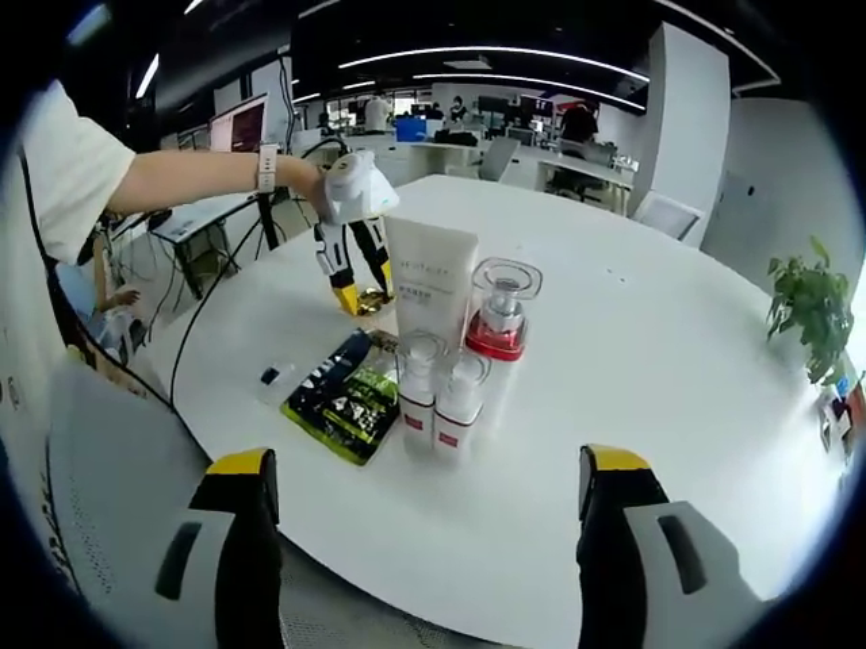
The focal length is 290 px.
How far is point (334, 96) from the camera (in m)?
4.21
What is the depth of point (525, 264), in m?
0.50
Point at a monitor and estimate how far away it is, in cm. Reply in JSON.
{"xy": [236, 129], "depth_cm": 47.4}
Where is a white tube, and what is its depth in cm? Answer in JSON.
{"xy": [430, 257], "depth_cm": 16.2}
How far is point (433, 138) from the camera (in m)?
2.34
